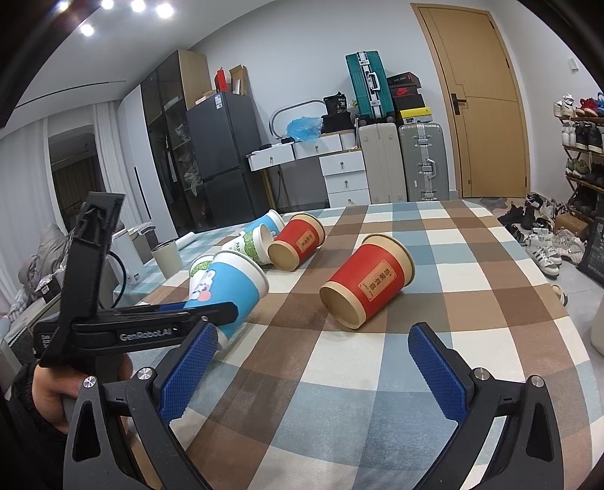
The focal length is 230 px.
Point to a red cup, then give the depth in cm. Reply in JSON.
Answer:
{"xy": [368, 285], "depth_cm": 20.5}

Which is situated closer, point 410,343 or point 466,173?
point 410,343

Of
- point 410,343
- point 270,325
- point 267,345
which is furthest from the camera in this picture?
point 270,325

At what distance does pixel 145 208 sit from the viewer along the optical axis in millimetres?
2582

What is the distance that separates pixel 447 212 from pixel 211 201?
7.264 ft

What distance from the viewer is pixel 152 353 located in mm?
238

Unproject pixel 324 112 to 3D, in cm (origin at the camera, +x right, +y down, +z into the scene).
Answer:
(11.5, -139.3, 185.0)

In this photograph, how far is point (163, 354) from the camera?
23.6cm

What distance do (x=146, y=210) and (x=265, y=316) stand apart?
11.015ft

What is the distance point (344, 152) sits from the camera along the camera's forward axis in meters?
1.659

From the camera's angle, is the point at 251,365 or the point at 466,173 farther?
the point at 466,173

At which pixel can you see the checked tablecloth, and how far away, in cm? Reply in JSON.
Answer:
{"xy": [434, 245], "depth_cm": 33.7}

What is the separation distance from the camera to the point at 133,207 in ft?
8.327

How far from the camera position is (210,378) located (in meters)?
0.195

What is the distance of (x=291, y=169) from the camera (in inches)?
88.39

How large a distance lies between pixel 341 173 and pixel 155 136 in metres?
2.348

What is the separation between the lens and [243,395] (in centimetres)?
17.4

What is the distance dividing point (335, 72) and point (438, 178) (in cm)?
138.9

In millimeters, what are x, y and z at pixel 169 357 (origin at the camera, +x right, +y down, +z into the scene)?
(-59, 40, 76)
